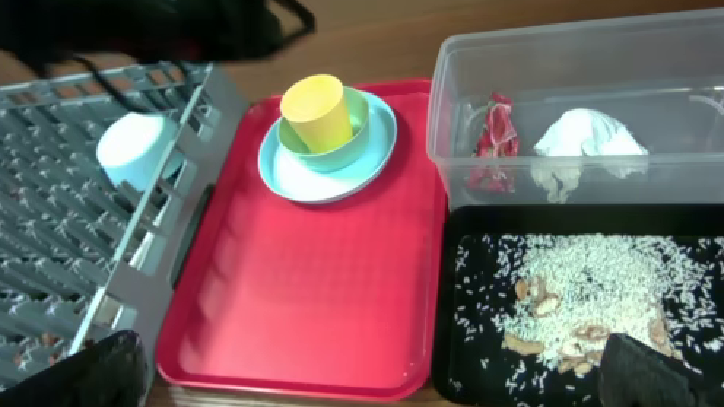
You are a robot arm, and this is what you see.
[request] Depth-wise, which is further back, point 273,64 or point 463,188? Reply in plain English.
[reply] Point 273,64, by depth.
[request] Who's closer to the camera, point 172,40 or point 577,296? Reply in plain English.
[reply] Looks like point 172,40.
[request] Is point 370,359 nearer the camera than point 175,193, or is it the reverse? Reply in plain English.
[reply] Pretty sure it's point 370,359.
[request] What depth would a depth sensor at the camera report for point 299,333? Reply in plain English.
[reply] Approximately 48.4 cm.
